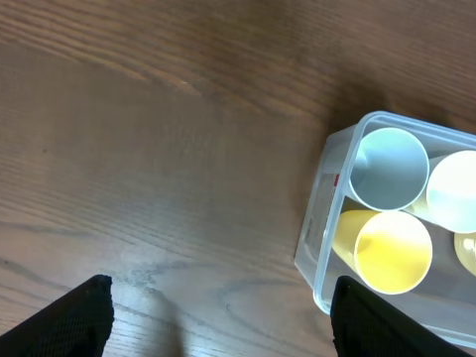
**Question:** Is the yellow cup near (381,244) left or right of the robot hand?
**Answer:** right

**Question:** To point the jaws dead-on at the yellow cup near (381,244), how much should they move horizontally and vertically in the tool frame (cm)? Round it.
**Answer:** 17 cm right, then 13 cm down

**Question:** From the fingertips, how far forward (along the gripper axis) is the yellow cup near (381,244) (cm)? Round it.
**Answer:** 19 cm

